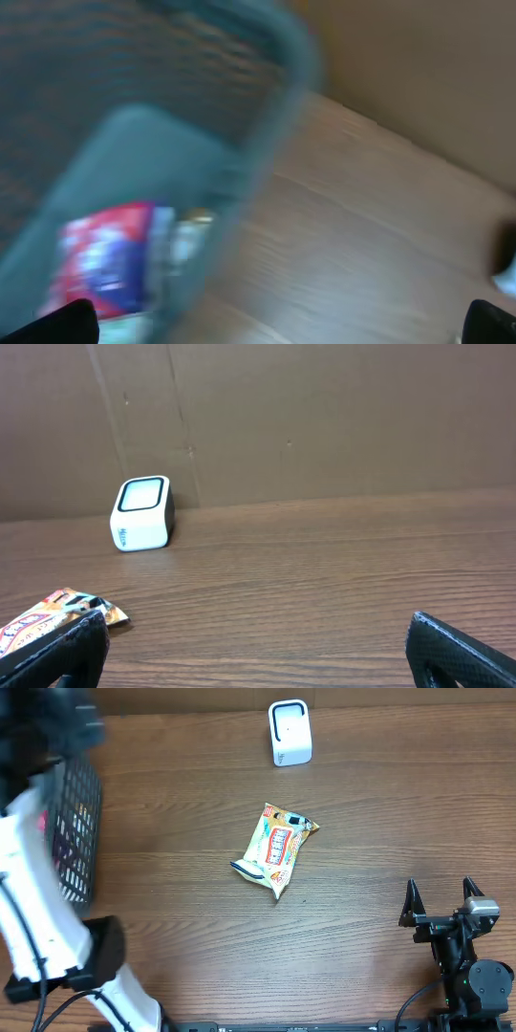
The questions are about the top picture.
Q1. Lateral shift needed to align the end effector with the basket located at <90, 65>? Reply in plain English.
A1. The left-right offset of the basket located at <90, 65> with respect to the end effector is 22.8 centimeters to the left.

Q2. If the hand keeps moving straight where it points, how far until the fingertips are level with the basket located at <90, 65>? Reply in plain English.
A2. For the fingertips to be even with the basket located at <90, 65>, the arm must advance 38.4 centimeters.

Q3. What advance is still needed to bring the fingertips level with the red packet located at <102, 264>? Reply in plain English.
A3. The along-axis distance from the fingertips to the red packet located at <102, 264> works out to 23.2 centimeters.

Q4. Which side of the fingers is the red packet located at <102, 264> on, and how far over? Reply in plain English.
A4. I need to move sideways to line up with the red packet located at <102, 264>, and the move is 18.6 centimeters to the left.

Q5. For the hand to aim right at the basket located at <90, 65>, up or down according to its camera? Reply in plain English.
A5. In the camera picture, the vertical way to aim at the basket located at <90, 65> is up.

